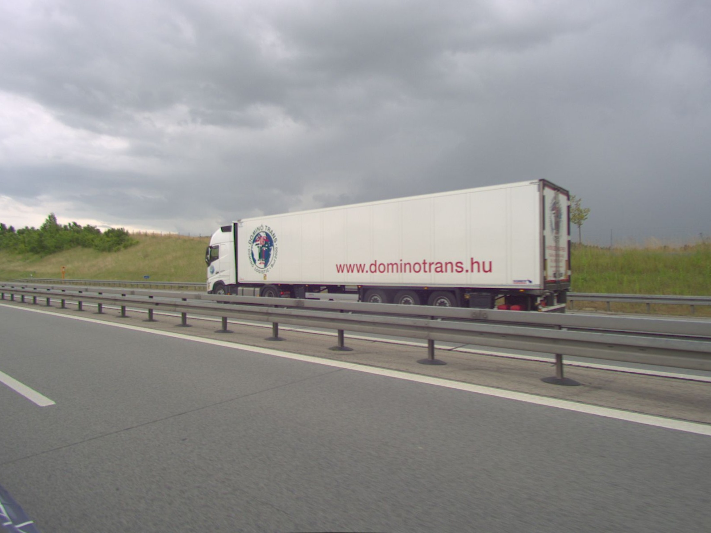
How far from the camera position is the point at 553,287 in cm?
1180

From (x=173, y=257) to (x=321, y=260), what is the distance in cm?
4473

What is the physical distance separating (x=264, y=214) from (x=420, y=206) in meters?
7.68

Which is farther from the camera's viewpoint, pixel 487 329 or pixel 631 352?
pixel 487 329

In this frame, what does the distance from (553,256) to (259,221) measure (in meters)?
12.3

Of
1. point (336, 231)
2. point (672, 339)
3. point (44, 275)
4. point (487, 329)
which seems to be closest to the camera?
point (672, 339)

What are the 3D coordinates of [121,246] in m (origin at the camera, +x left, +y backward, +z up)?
(41.47, -76.85, 3.44)

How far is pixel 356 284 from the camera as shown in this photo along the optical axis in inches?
629

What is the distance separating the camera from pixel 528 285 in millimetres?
12190

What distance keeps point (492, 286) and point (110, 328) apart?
34.7 feet

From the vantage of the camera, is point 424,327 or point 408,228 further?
point 408,228

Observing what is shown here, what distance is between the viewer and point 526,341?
6179 millimetres

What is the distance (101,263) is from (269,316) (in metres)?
70.1

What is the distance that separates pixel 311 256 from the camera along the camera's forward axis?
1738 cm

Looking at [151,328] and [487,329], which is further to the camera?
[151,328]

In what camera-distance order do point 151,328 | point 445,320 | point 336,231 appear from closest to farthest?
point 445,320 → point 151,328 → point 336,231

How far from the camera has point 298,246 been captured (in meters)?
17.9

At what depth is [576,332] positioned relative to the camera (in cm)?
578

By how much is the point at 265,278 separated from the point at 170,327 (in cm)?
672

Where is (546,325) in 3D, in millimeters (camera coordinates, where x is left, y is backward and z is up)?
(-2766, -6551, -830)

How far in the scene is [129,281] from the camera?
49839 mm

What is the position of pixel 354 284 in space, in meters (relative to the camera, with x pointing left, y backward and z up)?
(0.04, -16.04, -0.61)

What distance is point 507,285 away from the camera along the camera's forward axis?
12581 millimetres
